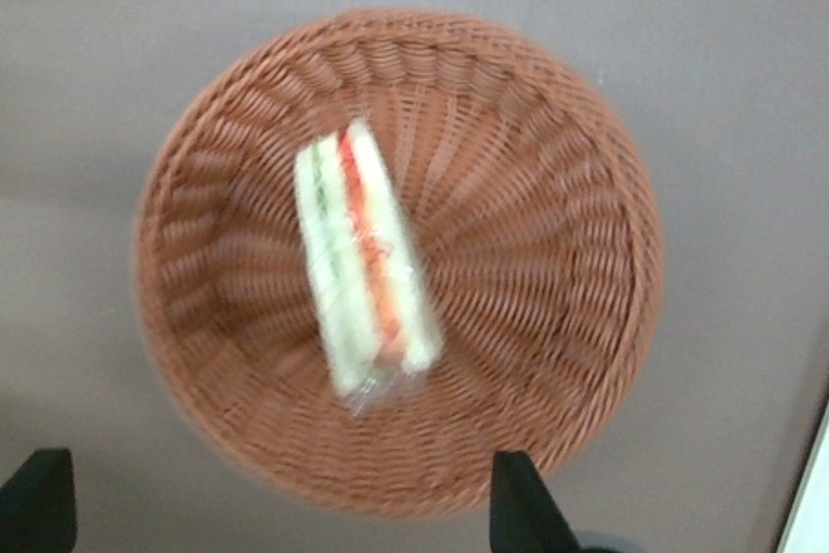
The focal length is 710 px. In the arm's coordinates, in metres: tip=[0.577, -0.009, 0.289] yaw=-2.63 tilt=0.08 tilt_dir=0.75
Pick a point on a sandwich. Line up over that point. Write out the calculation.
Sandwich: pixel (362, 261)
Where the gripper would land: (342, 271)
Offset right in the picture ≈ 0.009 m
Offset up in the picture ≈ 0.004 m
Picture right, in the arm's axes = (cos(yaw), sin(yaw)) = (cos(-2.63), sin(-2.63)) = (-0.872, -0.490)
Picture up, in the arm's axes = (-sin(yaw), cos(yaw)) = (0.490, -0.872)
Move = offset right × picture right + offset up × picture up = 0.009 × (-0.872, -0.490) + 0.004 × (0.490, -0.872) = (-0.006, -0.008) m
Target = tip + move = (0.577, -0.009) + (-0.006, -0.008) = (0.571, -0.017) m
Distance to move = √((-0.006)² + (-0.008)²) = 0.010 m
Lined up before the move (within 0.02 m)? 0.010 < 0.02, so yes
